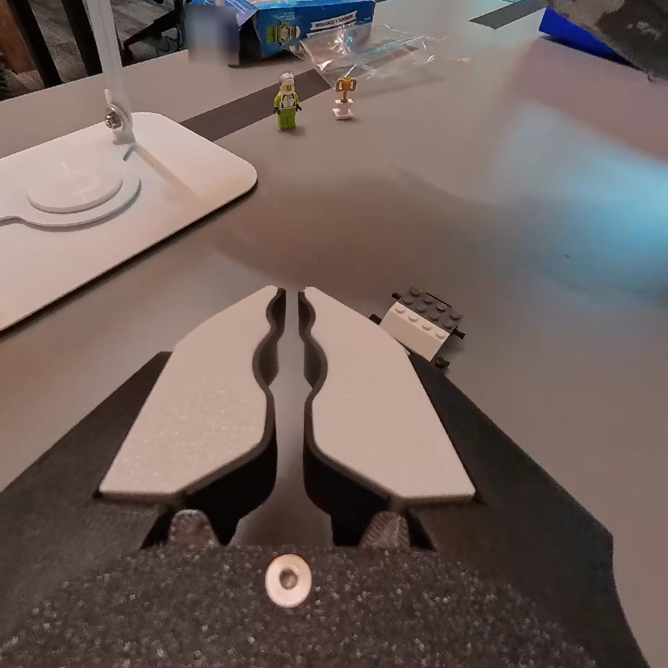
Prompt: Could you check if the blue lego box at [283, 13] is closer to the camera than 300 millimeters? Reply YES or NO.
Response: NO

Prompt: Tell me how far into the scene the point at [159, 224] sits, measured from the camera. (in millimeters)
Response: 242

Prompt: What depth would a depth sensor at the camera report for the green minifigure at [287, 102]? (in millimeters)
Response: 320

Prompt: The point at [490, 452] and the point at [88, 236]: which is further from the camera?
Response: point at [88, 236]

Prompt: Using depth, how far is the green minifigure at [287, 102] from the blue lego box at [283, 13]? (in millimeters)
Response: 172

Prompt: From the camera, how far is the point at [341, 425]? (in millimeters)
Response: 77

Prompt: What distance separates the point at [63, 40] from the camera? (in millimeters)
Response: 2083

